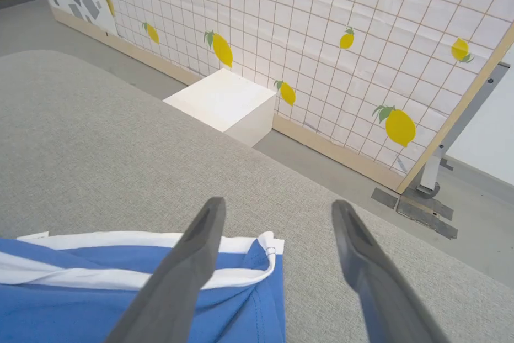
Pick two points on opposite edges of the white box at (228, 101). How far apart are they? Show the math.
True span ≈ 27.2 cm
Endpoints: (193, 83), (271, 124)
Apparent span = √((271 − 193)² + (124 − 83)²) = 88 px
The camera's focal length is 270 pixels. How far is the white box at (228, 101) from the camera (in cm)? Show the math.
Distance = focal length × true span / apparent span = 270 × 27.2 / 88 = 83.5 cm
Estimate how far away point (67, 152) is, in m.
0.310
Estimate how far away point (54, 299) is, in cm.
19.1
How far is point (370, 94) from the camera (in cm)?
68.4
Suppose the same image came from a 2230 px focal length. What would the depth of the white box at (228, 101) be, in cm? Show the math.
Distance = focal length × true span / apparent span = 2230 × 27.2 / 88 = 689.3 cm
